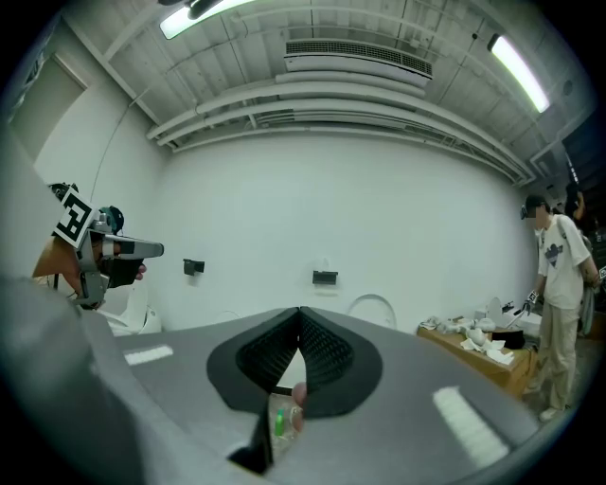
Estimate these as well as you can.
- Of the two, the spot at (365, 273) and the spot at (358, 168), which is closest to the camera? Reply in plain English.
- Between the spot at (365, 273) and the spot at (358, 168), the one closer to the camera is the spot at (365, 273).
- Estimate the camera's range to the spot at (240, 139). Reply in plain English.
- In camera coordinates, the spot at (240, 139) has a depth of 1.49 m.
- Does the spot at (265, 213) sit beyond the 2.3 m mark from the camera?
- No
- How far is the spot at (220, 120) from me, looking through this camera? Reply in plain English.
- The range from the camera to the spot at (220, 120) is 1.21 m.
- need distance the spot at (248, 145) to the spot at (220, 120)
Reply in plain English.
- The direct distance between the spot at (248, 145) and the spot at (220, 120) works out to 0.45 m.
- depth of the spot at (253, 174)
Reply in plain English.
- From the lens, the spot at (253, 174) is about 1.36 m away.
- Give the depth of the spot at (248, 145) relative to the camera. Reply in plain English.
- Relative to the camera, the spot at (248, 145) sits at a depth of 1.45 m.
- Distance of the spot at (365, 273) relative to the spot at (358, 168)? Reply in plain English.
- Measured in 3D, the distance from the spot at (358, 168) to the spot at (365, 273) is 1.00 m.
